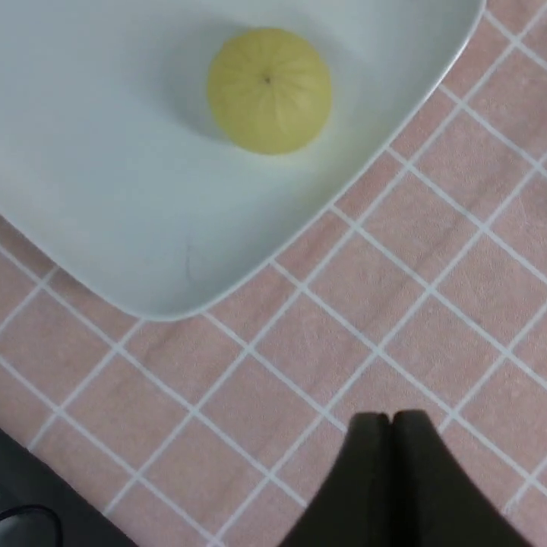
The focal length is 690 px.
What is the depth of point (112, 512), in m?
0.336
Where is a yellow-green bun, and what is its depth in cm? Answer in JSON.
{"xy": [269, 90], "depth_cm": 29.7}
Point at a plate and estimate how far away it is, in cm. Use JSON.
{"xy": [49, 151], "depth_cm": 33.9}
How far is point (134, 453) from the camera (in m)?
0.336
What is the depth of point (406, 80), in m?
0.327
